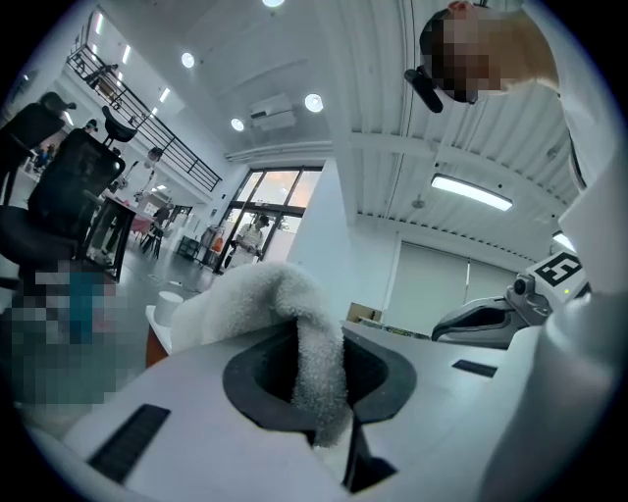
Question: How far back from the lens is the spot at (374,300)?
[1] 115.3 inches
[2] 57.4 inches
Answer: [1]

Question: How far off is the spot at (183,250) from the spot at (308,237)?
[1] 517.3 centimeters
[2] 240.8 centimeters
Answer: [1]

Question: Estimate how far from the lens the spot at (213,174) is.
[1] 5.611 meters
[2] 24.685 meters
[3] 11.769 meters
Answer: [1]

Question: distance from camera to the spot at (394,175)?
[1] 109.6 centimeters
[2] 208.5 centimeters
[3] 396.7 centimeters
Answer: [2]

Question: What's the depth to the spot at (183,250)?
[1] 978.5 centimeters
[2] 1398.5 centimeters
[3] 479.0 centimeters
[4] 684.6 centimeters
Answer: [3]

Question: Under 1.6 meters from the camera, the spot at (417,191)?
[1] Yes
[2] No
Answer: [2]

